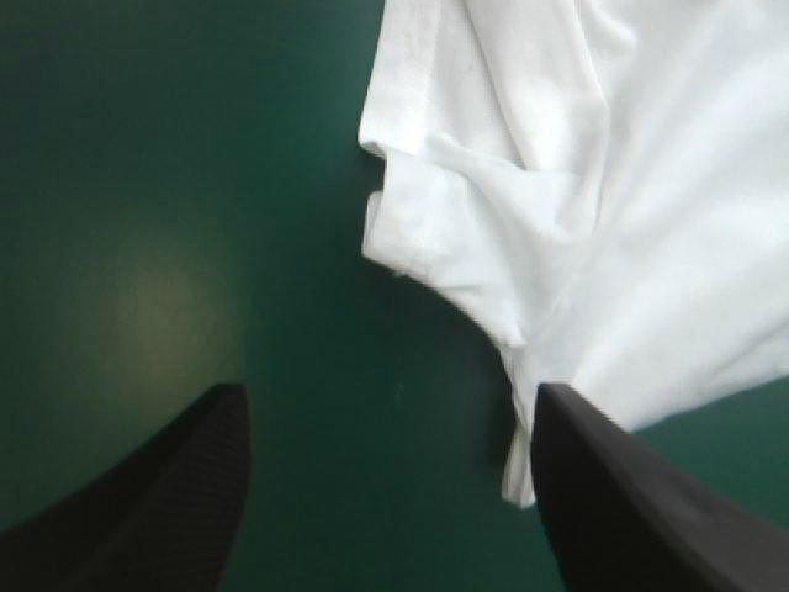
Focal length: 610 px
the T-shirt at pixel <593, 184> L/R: Right.
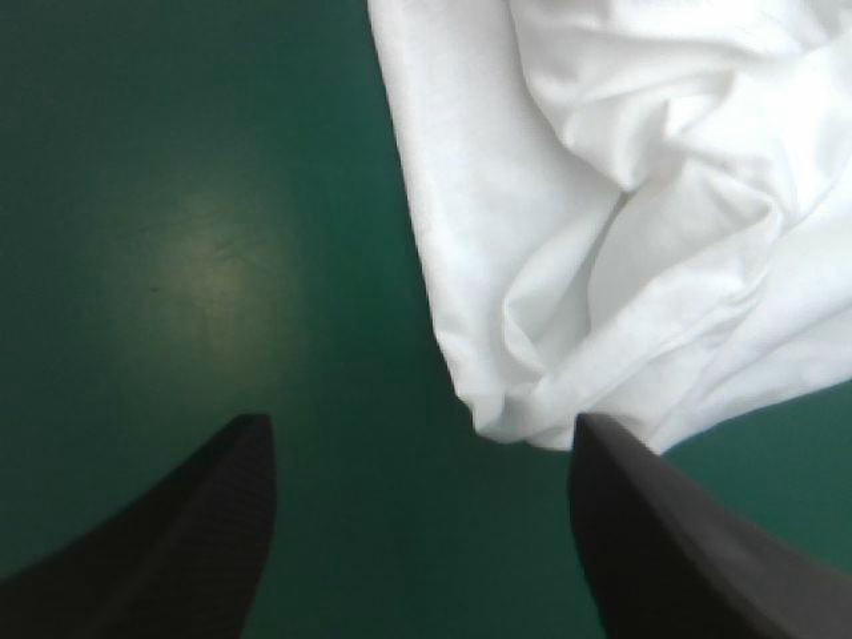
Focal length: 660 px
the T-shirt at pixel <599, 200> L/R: Right.
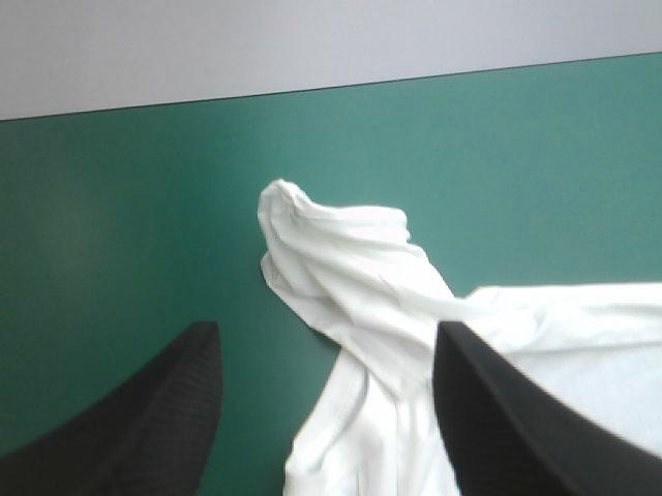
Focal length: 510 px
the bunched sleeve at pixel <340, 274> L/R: Right.
